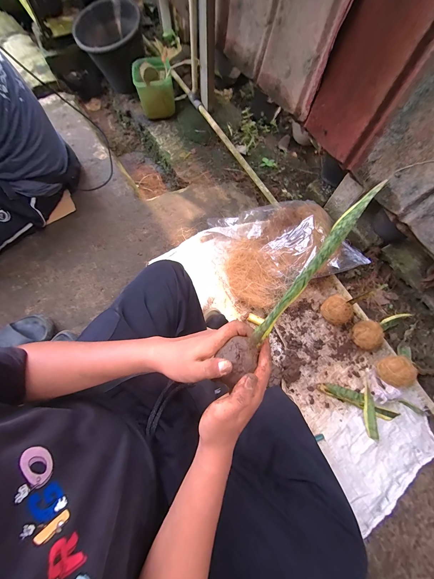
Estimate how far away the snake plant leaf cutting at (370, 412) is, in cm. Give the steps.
Opposite edges: (366, 383), (373, 440)
Physical size ≈ 16.4 cm
Size in pixels = sqrt((373 - 366)^2 + (440 - 383)^2) = 57 px
Focal length ≈ 230 px
Distance from the camera = focal length * physical size / size in pixels = 230 * 16.4 / 57 = 66.2 cm
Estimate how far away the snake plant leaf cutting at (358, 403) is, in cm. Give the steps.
Opposite edges: (320, 384), (396, 417)
Physical size ≈ 23.9 cm
Size in pixels = sqrt((396 - 320)^2 + (417 - 384)^2) = 83 px
Distance from the camera = focal length * physical size / size in pixels = 230 * 23.9 / 83 = 66.2 cm
